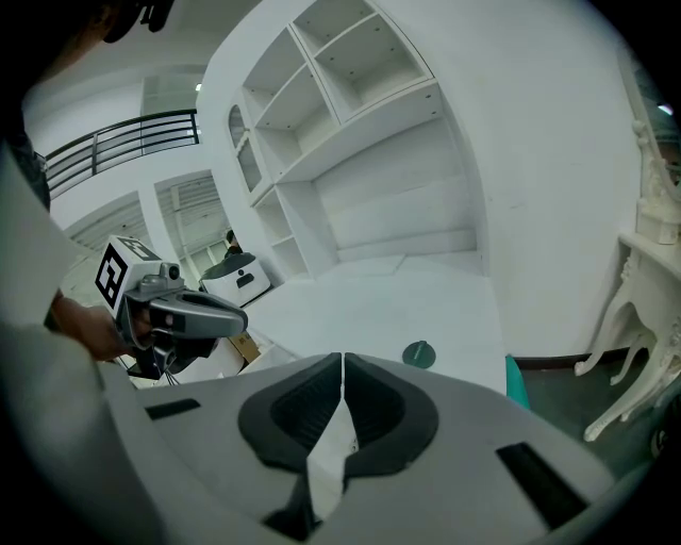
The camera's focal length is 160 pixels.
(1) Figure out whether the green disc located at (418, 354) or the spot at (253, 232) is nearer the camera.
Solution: the green disc located at (418, 354)
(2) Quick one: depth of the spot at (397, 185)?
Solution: 59.1 centimeters
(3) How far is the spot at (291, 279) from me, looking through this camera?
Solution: 99.3 centimeters
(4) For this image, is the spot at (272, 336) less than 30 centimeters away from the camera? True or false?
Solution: false
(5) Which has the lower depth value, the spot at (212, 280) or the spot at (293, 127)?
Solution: the spot at (293, 127)
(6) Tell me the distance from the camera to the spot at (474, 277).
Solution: 37.2 centimeters
